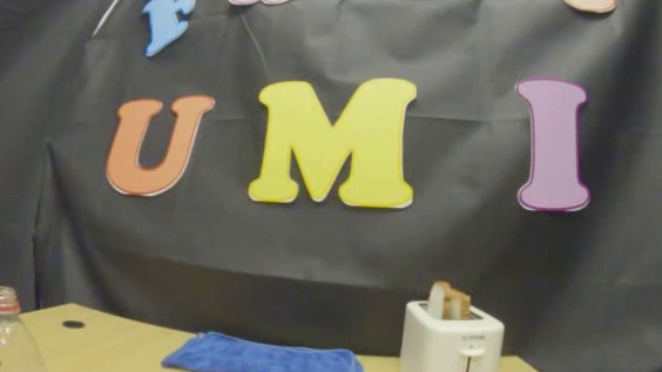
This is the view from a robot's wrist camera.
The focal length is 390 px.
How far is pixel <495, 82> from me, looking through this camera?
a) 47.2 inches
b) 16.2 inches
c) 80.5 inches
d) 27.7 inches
d
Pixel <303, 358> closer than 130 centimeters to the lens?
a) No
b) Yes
b
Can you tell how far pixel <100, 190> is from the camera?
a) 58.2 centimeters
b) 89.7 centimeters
b
